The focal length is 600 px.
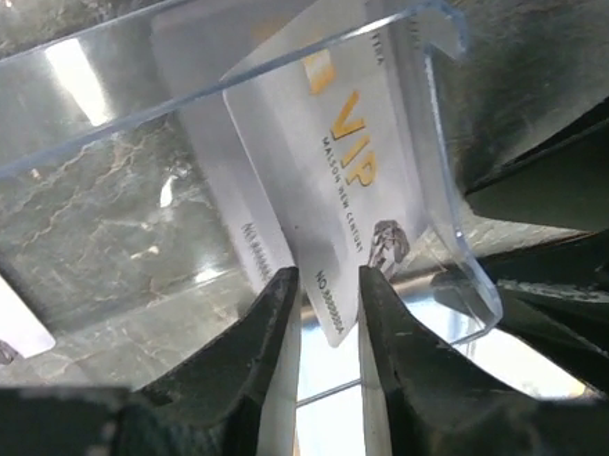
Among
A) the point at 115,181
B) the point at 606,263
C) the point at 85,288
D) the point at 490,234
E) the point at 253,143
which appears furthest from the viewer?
the point at 490,234

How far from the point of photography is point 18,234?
183 mm

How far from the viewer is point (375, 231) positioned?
0.19 m

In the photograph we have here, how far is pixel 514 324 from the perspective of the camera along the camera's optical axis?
0.575ft

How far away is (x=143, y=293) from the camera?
0.21 meters

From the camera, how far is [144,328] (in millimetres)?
216

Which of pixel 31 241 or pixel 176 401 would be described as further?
pixel 31 241

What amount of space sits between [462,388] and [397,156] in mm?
113

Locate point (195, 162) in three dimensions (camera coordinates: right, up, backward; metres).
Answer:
(-0.032, 0.020, -0.182)

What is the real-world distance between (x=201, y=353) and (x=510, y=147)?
150 mm

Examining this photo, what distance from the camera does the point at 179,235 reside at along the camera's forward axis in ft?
0.64

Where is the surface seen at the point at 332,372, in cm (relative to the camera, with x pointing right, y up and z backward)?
(1.2, -5.8, -24.4)

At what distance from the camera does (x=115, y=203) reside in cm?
18.4

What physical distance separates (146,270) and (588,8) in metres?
0.17

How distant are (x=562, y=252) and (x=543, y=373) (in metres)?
0.16

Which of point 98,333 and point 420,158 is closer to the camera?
point 420,158

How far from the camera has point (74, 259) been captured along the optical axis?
0.631 feet

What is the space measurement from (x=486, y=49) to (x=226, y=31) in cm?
8.4

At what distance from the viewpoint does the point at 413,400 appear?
7.0 centimetres

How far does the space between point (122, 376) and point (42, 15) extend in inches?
5.25

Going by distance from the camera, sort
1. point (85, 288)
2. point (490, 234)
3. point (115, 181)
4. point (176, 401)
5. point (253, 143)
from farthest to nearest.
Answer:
point (490, 234)
point (85, 288)
point (115, 181)
point (253, 143)
point (176, 401)

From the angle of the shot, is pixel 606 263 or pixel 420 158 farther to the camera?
pixel 420 158

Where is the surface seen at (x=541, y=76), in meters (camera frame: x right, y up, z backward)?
(0.078, 0.050, -0.191)
